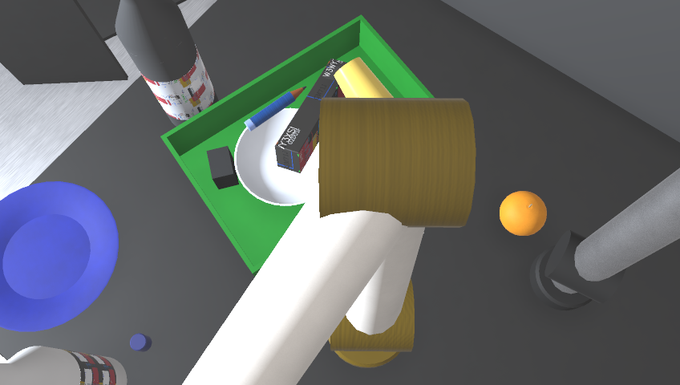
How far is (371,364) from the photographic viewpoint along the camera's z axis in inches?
30.52

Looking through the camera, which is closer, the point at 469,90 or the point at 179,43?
the point at 179,43

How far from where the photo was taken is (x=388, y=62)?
927 mm

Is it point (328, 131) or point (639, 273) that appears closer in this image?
point (328, 131)

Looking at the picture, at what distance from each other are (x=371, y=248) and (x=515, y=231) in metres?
0.518

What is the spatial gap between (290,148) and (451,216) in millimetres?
443

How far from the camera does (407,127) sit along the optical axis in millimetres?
360

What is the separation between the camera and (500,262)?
0.857 metres

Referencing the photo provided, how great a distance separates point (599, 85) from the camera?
939 millimetres

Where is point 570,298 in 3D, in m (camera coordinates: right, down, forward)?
(0.331, 0.152, 0.803)

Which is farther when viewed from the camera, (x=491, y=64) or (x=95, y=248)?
(x=491, y=64)

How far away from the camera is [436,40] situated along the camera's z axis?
0.996m

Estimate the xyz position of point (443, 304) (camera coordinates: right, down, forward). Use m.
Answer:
(0.155, 0.167, 0.836)

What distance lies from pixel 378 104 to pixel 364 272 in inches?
4.50

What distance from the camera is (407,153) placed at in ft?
1.163

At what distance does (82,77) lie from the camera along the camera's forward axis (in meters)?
1.707

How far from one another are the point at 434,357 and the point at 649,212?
0.375m
